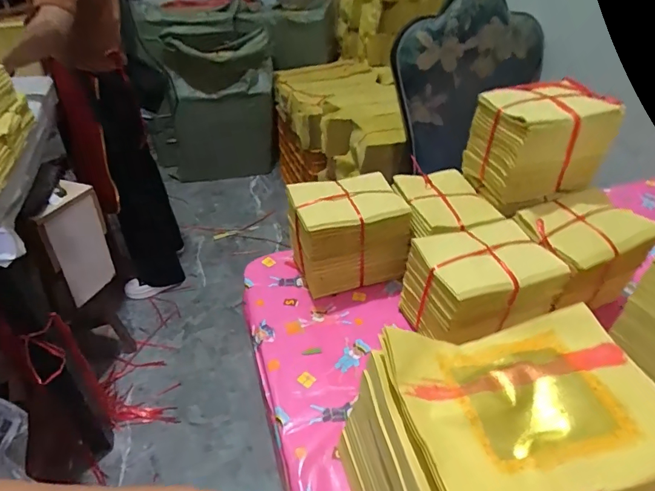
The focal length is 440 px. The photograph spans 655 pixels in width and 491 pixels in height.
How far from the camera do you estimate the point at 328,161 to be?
6.150ft

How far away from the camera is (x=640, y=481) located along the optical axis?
321 mm

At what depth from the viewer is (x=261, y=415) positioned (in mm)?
1345

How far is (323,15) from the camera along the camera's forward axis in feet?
6.43

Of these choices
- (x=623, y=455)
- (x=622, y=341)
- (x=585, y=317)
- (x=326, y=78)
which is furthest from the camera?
(x=326, y=78)

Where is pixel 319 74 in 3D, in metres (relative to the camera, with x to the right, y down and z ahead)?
(-0.036, -0.813, 2.089)

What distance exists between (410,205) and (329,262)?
152 millimetres

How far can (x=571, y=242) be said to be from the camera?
2.240 feet

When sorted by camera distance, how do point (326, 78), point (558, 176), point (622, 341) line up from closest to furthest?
point (622, 341), point (558, 176), point (326, 78)

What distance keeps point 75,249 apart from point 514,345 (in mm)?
1202

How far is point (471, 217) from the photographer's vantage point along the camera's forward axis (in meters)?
0.64

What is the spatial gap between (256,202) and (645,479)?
6.864ft

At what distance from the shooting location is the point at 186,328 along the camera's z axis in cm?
162.3

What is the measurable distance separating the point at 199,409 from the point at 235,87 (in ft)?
4.60

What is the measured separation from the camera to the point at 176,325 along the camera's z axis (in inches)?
64.20

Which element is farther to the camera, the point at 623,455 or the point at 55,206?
the point at 55,206

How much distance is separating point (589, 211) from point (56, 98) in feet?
5.46

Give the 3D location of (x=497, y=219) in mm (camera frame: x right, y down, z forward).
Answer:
(243, -38, 632)

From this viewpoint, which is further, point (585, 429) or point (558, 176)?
point (558, 176)

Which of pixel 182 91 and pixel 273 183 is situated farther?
pixel 273 183

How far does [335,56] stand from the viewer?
2279 mm

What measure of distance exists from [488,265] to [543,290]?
8.0 centimetres

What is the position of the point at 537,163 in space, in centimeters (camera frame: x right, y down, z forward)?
(29.1, -11.4, 61.2)
